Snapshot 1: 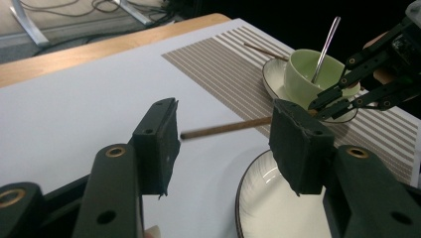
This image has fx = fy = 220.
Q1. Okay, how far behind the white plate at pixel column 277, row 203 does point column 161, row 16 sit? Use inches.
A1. 66.1 inches.

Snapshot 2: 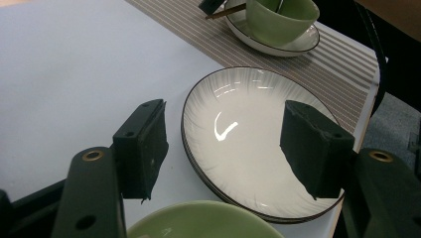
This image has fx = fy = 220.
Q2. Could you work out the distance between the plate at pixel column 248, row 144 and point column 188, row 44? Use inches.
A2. 7.8 inches.

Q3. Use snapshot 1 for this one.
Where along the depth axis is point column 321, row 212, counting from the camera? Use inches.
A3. 9.8 inches.

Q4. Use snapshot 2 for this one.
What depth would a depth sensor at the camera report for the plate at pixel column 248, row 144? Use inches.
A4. 9.5 inches.

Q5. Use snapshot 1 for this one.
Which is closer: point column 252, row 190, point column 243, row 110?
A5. Point column 252, row 190.

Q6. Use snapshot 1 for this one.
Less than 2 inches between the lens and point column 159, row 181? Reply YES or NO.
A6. NO.

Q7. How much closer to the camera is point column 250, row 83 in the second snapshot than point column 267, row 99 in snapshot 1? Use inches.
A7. 4.3 inches.

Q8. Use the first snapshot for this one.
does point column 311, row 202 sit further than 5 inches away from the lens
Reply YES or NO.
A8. YES.

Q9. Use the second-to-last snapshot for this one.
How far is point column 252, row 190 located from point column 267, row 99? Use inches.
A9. 7.7 inches.

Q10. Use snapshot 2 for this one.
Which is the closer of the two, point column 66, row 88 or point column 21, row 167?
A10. Point column 21, row 167.

